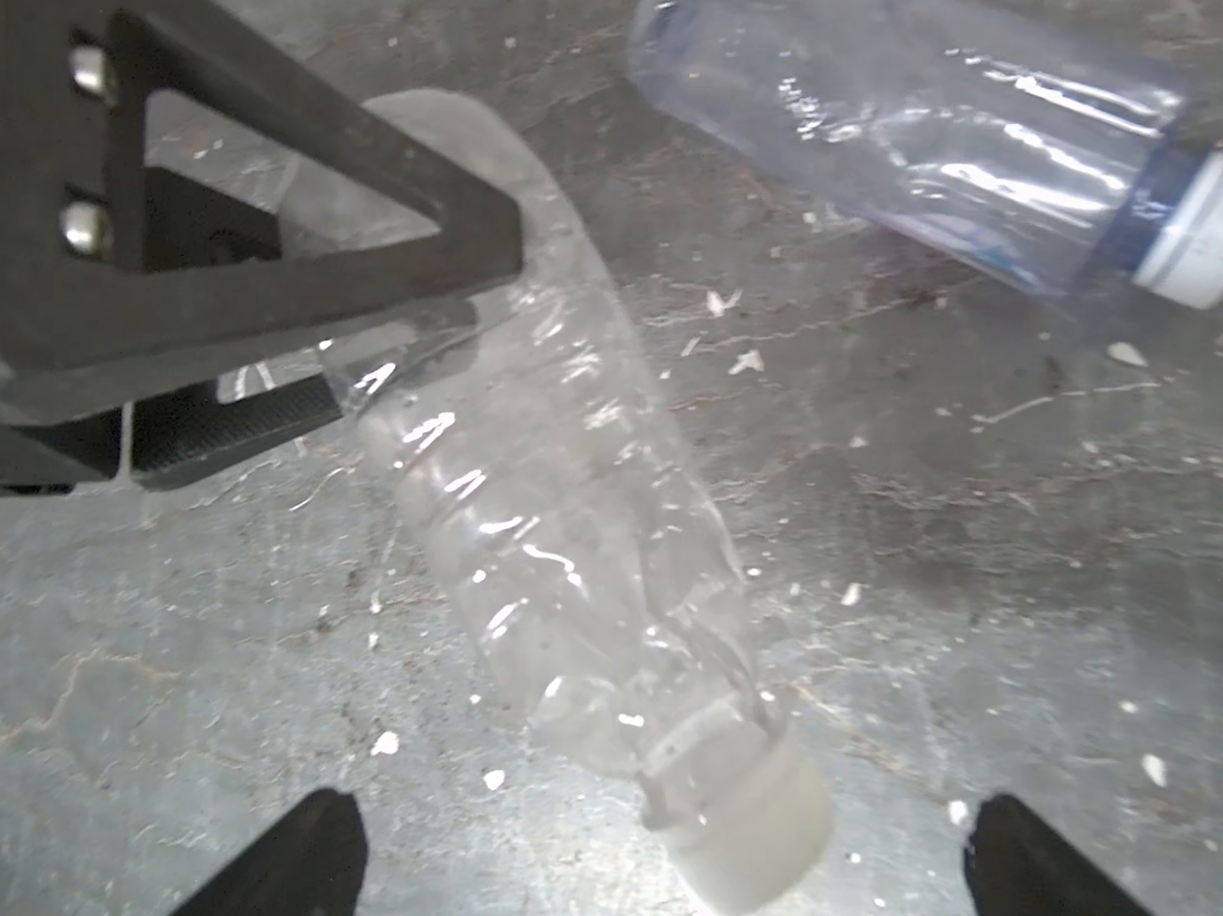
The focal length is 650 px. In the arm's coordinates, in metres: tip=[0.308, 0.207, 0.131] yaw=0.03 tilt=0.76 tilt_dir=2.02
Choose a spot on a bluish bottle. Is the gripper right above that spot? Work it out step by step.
Bluish bottle: at (915, 121)
Spot straight below the gripper: (800, 702)
Gap right in the picture ≈ 0.046 m
Gap up in the picture ≈ 0.142 m
Picture right, in the arm's axes = (cos(yaw), sin(yaw)) = (cos(0.03), sin(0.03)) = (1.000, 0.030)
Picture up, in the arm's axes = (-sin(yaw), cos(yaw)) = (-0.030, 1.000)
Move = gap right * picture right + gap up * picture up = 0.046 * (1.000, 0.030) + 0.142 * (-0.030, 1.000) = (0.042, 0.143) m
Target = tip + move = (0.308, 0.207) + (0.042, 0.143) = (0.350, 0.350) m
Length of the move = sqrt(0.042^2 + 0.143^2) = 0.149 m
Lined up (within 0.02 m)? 0.149 >= 0.02, so no
